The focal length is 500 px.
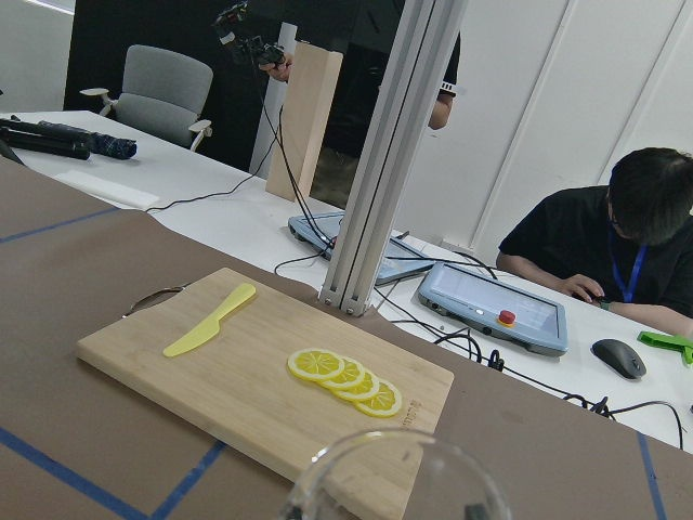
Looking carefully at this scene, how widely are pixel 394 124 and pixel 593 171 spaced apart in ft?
6.660

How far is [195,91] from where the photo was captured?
2.533 metres

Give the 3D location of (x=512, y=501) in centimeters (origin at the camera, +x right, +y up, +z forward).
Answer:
(15.1, -22.3, 45.9)

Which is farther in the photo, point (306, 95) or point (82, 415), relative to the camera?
point (306, 95)

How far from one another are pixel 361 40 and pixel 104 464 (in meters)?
1.060

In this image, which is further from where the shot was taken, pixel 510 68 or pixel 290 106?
pixel 510 68

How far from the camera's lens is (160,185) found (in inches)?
47.70

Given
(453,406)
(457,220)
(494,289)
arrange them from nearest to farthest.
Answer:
(453,406)
(494,289)
(457,220)

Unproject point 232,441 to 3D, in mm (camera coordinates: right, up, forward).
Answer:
(-98, -155, 424)

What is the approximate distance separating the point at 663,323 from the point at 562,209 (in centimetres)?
41.2

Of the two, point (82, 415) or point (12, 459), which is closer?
point (12, 459)

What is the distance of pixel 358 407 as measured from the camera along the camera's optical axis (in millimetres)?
485

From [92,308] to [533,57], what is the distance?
7.246ft

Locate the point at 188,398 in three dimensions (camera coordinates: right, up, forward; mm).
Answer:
(-140, -123, 442)

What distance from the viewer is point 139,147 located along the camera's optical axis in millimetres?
1427

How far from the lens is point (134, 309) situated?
1.858ft

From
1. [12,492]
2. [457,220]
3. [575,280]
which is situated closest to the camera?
[12,492]

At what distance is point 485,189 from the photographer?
246.1 cm

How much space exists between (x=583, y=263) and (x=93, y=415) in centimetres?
137.9

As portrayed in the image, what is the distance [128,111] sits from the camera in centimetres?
253.2

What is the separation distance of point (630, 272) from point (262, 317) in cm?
121.3

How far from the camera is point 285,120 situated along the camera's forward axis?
51.45 inches

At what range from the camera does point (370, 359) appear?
568mm
